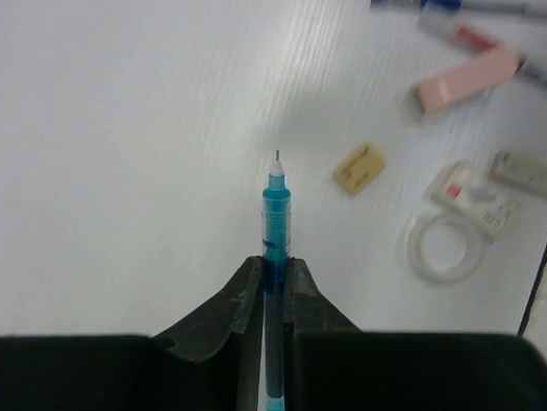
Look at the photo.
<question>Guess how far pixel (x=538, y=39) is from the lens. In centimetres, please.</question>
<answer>29.7 cm.</answer>
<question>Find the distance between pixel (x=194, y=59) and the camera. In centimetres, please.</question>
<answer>30.6 cm.</answer>
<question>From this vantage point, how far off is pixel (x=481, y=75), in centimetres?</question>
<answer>26.4 cm.</answer>
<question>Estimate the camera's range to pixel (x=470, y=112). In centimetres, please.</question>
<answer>29.7 cm.</answer>
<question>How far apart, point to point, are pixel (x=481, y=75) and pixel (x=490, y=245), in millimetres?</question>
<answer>121 mm.</answer>
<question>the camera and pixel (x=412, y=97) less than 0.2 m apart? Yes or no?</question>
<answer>No.</answer>
